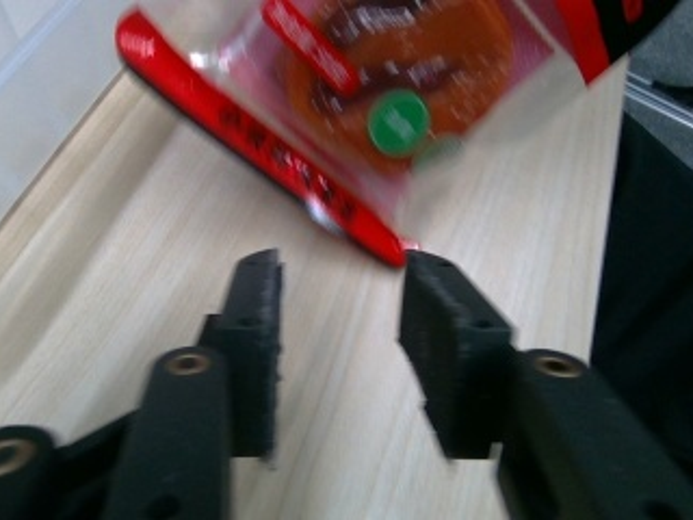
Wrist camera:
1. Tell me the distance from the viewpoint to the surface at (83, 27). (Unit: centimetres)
13.2 cm
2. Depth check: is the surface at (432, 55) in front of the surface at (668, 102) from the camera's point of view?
Yep
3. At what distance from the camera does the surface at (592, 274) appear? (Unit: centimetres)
19.0 cm
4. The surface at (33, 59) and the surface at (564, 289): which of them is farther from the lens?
The surface at (564, 289)
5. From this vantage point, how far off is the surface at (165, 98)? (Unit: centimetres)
11.2 cm
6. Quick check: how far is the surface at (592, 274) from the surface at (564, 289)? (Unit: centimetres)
1.5 cm
